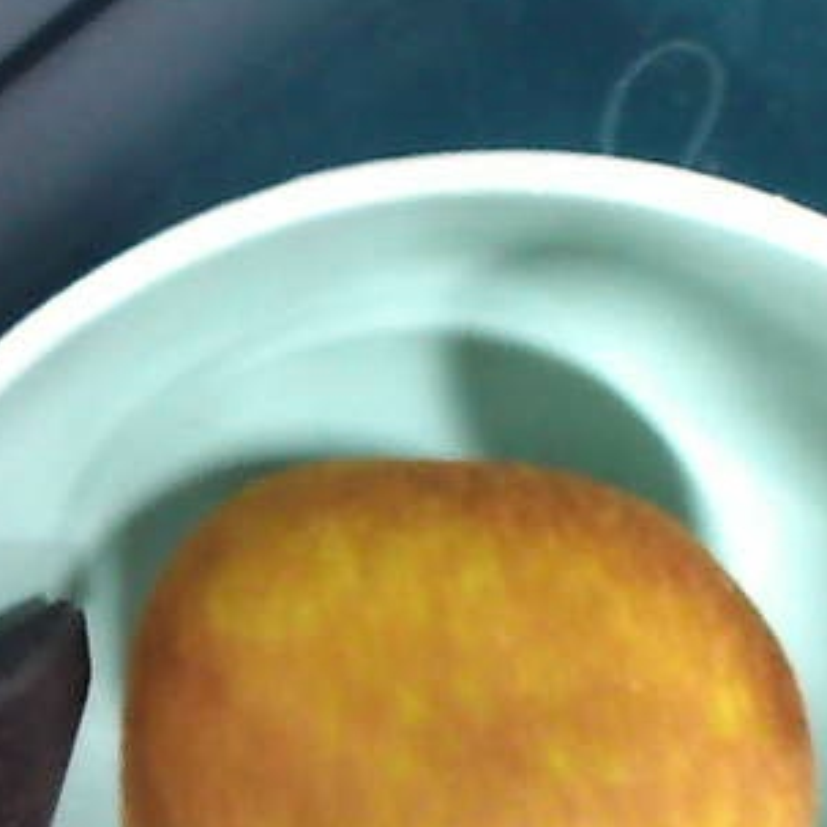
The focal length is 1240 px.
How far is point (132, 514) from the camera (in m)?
0.131
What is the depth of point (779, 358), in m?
0.130
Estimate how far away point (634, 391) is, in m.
0.145
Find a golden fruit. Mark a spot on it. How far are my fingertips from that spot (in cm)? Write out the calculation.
Where the fingertips would meet: at (535, 629), depth: about 12.3 cm
Golden fruit: at (465, 724), depth: about 10.8 cm
Ahead = object depth - fingertip depth = 10.8 - 12.3 = -1.5 cm
Right of the fingertips: about -0.6 cm
Down from the fingertips: about 0.5 cm
Total distance = sqrt(ahead^2 + right^2 + down^2) = sqrt((-1.5)^2 + (-0.6)^2 + 0.5^2) = 1.7 cm
